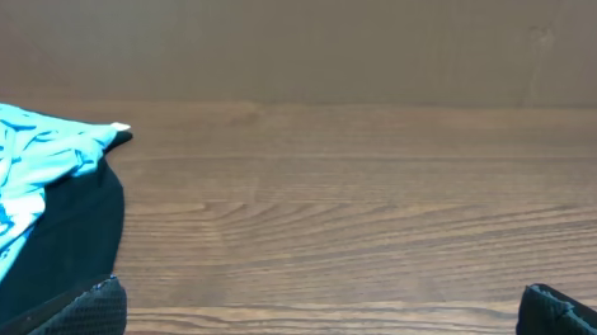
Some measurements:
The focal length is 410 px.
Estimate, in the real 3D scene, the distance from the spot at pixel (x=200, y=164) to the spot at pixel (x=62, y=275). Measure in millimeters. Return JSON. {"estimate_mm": 183}
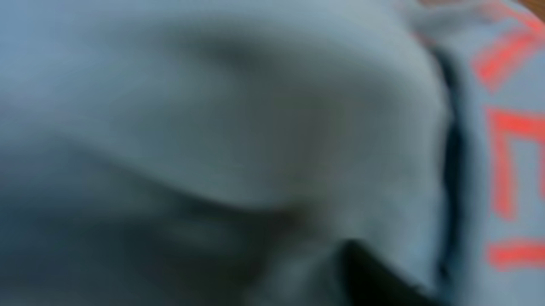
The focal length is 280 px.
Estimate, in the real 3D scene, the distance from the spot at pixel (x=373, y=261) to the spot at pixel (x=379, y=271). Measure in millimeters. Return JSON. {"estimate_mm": 6}
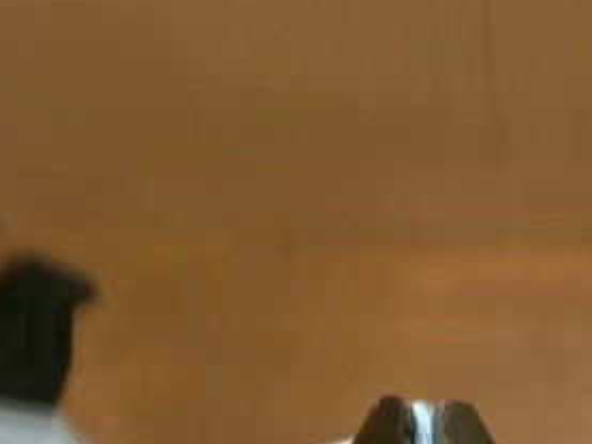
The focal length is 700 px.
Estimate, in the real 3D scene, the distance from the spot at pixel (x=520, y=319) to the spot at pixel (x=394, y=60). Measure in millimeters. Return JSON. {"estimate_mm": 323}
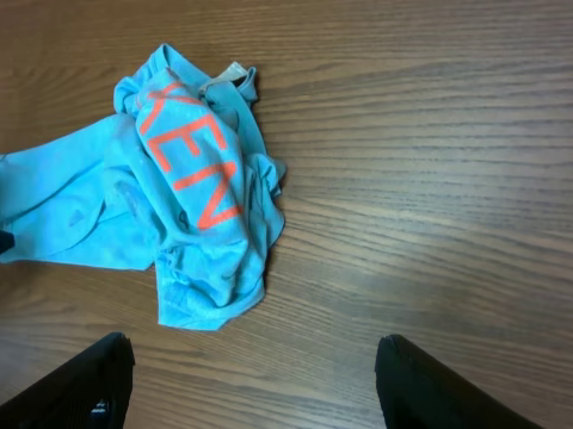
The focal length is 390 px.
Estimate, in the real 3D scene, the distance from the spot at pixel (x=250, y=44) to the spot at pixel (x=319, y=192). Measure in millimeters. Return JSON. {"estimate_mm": 160}
